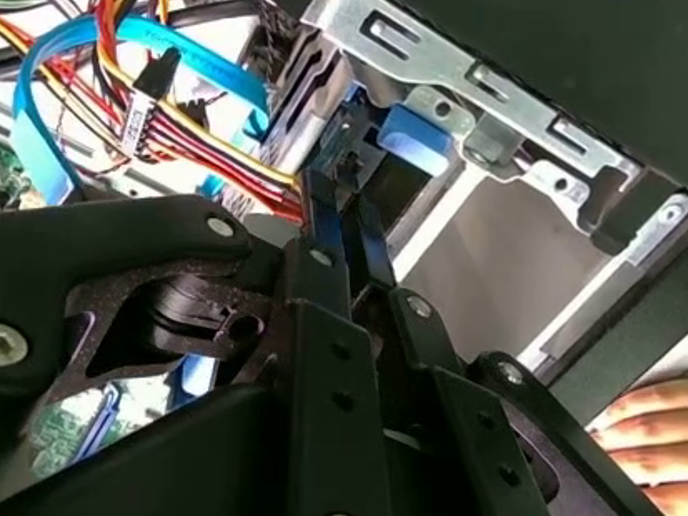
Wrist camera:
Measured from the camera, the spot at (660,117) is 14.2 centimeters away.
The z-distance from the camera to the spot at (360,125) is 15.9 centimeters.
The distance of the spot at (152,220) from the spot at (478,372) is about 6.4 centimeters.
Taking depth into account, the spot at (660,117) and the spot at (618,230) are 2.9 centimeters apart.
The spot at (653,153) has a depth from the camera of 14.6 centimeters.
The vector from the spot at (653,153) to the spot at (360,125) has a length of 6.4 centimeters.
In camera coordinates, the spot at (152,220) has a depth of 10.1 centimeters.
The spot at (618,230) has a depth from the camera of 15.9 centimeters.
